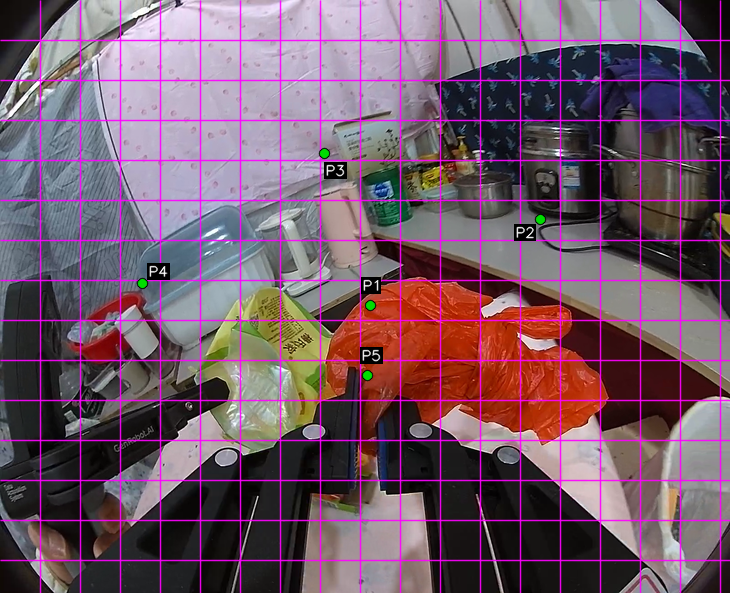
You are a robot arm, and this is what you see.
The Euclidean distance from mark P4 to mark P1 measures 31.7 inches.
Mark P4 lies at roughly 24.5 inches from the camera.
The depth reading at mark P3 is 36.0 inches.
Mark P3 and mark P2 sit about 29.7 inches from each other.
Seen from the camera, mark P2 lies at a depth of 25.2 inches.
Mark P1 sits 5.8 inches from the camera.
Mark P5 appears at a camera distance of 4.5 inches.
